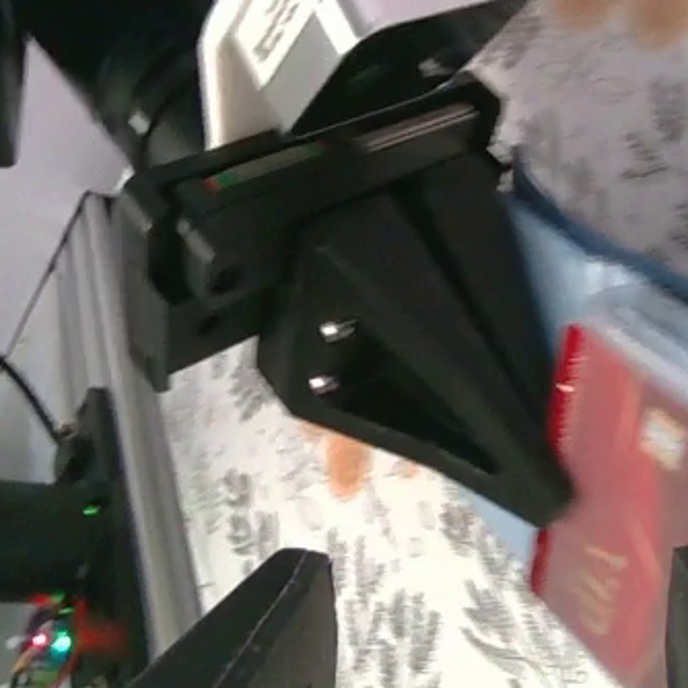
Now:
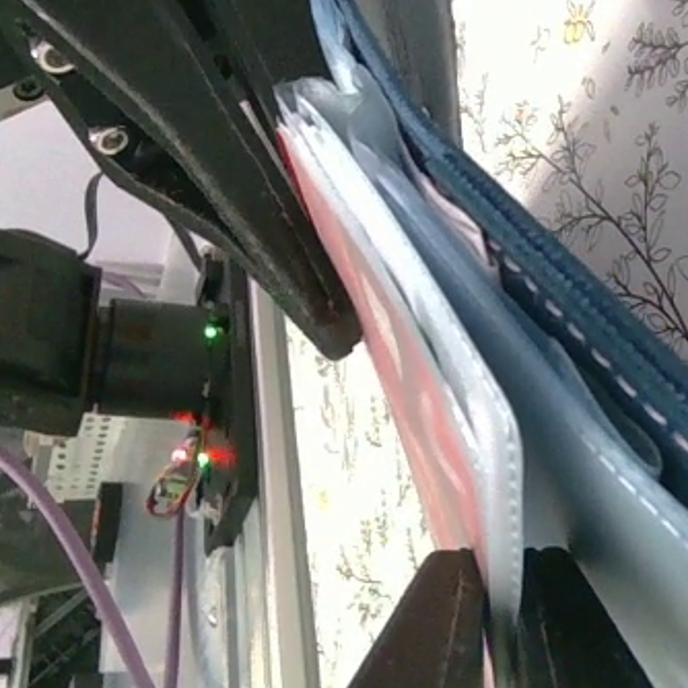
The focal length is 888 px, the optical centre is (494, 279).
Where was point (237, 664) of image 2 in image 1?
out of view
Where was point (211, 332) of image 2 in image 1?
[90, 512]
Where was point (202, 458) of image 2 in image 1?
[70, 642]
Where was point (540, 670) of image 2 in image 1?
on the gripper
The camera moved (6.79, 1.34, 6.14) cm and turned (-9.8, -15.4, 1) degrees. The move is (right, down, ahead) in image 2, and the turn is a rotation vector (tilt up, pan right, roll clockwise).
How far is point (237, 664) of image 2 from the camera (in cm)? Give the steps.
Same point in image 1: out of view, so can't triangulate
Depth by eye ≈ 39.2 cm
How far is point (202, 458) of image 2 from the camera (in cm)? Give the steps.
Same point in image 1: (70, 642)
Lens distortion: small
Corrected for the turn = (70, 642) rotated by (9.8, 15.4, -1) degrees = (353, 457)
Disparity in x = 353 − 202 = 151 px
Pixels from centre = 353 − 494 = -141 px
Depth = (focal length × move right − pixels from centre × move ahead) / disparity = (888 × 6.79 − (-141) × 6.14) / 151 = (6029.52 − (-865.74)) / 151 = 6895.26 / 151 = 45.7 cm
